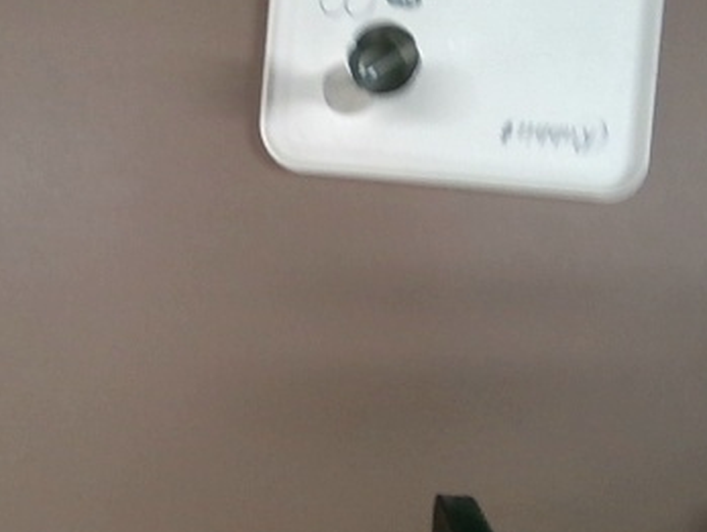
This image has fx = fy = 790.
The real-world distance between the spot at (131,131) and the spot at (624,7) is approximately 40.0 centimetres.
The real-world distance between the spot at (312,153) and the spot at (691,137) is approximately 31.0 centimetres.
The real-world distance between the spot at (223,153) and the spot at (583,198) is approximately 28.9 centimetres.
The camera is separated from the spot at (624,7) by 65.1 centimetres.
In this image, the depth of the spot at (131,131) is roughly 57.8 centimetres.
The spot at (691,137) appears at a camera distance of 67.2 centimetres.
